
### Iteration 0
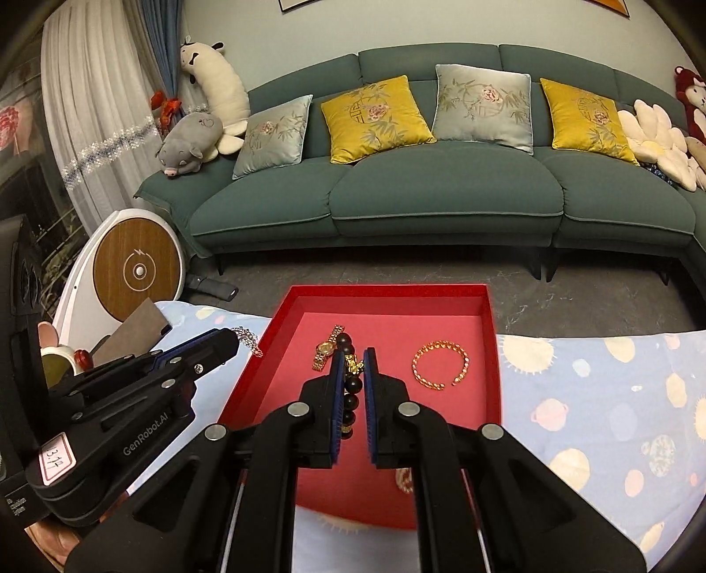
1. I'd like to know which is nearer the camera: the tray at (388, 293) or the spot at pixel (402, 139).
The tray at (388, 293)
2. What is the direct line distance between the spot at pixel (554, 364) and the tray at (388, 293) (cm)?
20.3cm
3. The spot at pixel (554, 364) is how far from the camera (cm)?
21.5cm
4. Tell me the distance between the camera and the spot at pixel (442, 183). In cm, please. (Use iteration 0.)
67.2cm

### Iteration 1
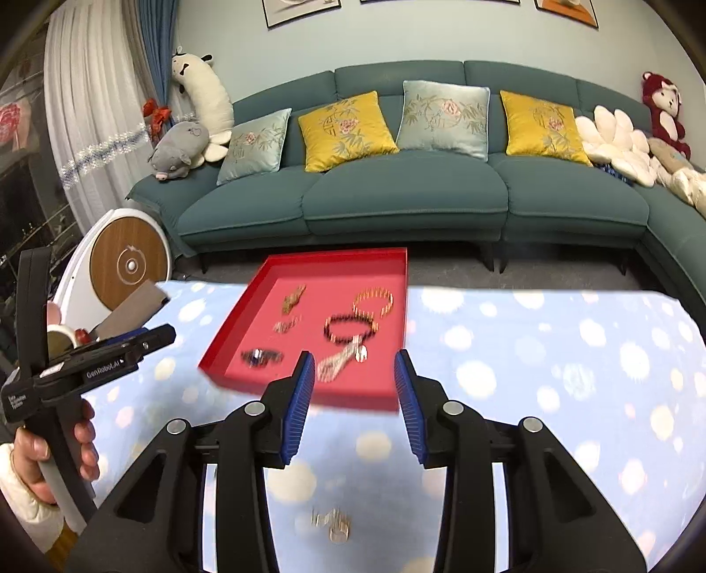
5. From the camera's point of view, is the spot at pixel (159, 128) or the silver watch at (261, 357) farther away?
The spot at pixel (159, 128)
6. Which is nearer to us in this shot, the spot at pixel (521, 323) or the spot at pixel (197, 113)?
The spot at pixel (521, 323)
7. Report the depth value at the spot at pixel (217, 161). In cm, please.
128.3cm
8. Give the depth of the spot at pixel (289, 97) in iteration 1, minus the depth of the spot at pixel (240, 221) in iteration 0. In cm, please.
32.9cm

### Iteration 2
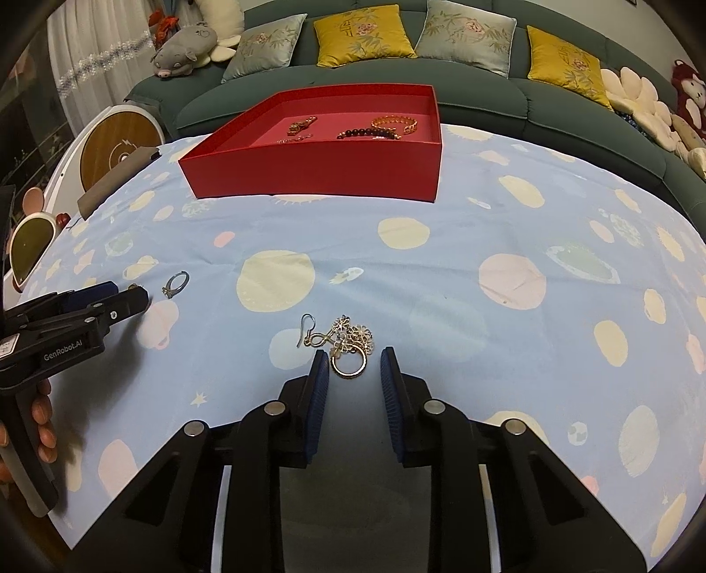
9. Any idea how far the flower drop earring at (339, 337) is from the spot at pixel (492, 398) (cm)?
8.1cm
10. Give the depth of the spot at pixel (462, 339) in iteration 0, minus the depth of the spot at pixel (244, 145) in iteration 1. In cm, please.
-90.7cm
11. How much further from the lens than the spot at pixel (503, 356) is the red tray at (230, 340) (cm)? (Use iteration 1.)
6.8cm
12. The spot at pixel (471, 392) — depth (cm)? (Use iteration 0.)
22.5cm
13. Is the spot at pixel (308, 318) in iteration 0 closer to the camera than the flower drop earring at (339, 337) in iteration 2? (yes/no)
No
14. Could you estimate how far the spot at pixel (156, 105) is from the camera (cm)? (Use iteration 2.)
78.3cm
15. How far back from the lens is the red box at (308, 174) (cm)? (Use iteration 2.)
19.6cm
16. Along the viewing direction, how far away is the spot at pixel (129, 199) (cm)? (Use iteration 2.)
28.9cm
